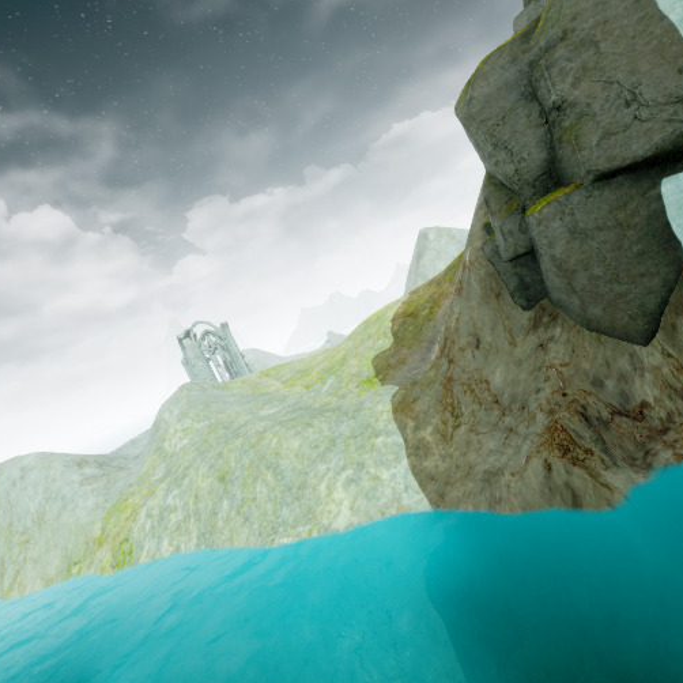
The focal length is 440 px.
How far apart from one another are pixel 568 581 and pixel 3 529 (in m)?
38.4

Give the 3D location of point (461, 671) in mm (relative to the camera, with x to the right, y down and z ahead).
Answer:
(3560, 9803, 12350)

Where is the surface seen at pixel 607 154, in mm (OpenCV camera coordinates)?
(7448, -5189, 12739)

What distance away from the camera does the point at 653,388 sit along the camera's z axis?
13379 mm

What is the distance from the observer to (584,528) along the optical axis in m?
12.0

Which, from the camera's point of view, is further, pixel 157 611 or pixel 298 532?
pixel 157 611

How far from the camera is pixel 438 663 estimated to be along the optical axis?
12675 millimetres

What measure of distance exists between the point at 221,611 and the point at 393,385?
12976 mm

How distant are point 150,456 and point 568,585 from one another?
92.7ft

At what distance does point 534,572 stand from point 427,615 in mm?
3665

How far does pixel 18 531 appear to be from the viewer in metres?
31.0

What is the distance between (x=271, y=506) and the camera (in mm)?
19903

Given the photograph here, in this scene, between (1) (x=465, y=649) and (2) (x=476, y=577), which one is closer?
(1) (x=465, y=649)

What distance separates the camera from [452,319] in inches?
765

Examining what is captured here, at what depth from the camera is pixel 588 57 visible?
12.9 metres

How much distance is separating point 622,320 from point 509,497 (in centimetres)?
648

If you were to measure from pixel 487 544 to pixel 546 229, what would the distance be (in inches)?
397

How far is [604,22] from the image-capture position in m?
12.8

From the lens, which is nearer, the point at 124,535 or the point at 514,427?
the point at 514,427

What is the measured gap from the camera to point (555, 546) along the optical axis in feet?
41.1

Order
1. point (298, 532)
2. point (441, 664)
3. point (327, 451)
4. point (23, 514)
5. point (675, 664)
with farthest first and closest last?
point (23, 514), point (327, 451), point (298, 532), point (441, 664), point (675, 664)

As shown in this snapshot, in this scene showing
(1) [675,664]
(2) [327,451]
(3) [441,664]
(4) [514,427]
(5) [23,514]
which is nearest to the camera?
(1) [675,664]

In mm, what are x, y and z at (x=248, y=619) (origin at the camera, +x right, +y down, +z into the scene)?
(-3759, 11232, 16739)
